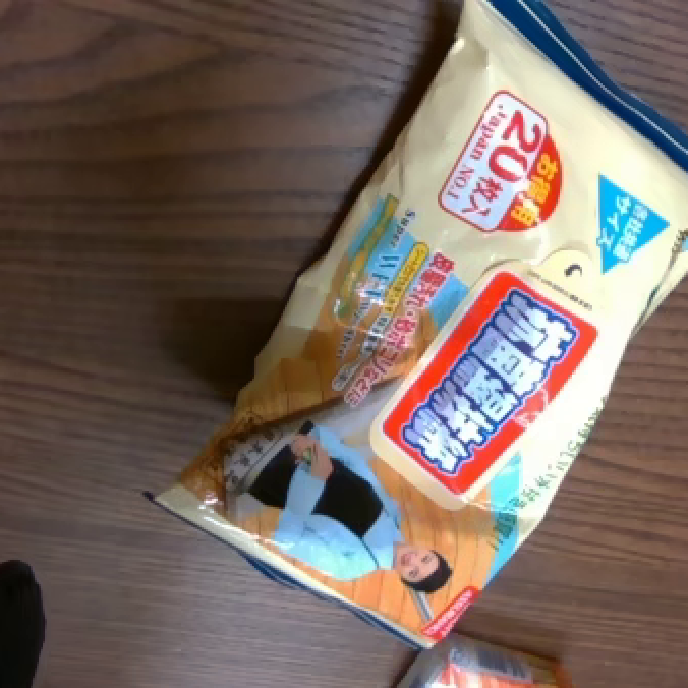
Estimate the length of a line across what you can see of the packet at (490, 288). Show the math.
Real size ≈ 19.8 cm
Endpoints: (296, 586), (620, 90)
Apparent size = √((620 − 296)² + (586 − 90)²) = 592 px
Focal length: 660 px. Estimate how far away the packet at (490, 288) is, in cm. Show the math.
Depth = focal length × real size / apparent size = 660 × 19.8 / 592 = 22.1 cm
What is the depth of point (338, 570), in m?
0.230
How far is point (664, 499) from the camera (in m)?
0.301
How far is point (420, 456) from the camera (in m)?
0.249
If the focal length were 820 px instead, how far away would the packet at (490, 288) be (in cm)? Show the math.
Depth = focal length × real size / apparent size = 820 × 19.8 / 592 = 27.4 cm
